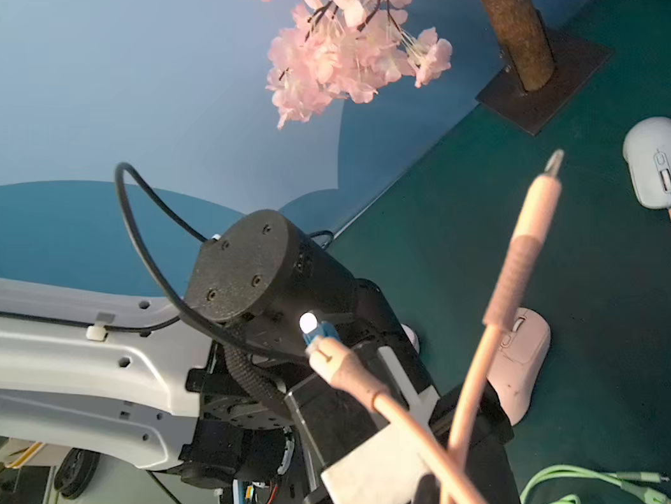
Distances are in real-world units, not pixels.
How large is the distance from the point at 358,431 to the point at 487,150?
0.515 m

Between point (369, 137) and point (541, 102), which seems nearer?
point (541, 102)

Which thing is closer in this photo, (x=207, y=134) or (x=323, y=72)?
(x=323, y=72)

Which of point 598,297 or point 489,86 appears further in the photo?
point 489,86

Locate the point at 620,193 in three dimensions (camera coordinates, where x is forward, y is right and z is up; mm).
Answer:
(407, 306, 60)

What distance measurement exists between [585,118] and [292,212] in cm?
46.5

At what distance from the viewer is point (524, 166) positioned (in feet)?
1.697

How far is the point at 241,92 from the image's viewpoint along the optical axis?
2.009 ft

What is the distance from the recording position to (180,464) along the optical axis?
46.8 cm

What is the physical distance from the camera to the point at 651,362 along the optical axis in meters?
0.318

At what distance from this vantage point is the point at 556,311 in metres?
0.400

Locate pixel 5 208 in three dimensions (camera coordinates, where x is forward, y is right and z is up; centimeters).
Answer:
(66.1, -40.2, 4.9)

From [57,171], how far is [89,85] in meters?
0.122

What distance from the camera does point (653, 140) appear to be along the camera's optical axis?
0.373m

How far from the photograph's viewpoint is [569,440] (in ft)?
1.115

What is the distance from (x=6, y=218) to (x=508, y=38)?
680 millimetres

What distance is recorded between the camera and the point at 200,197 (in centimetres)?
69.9
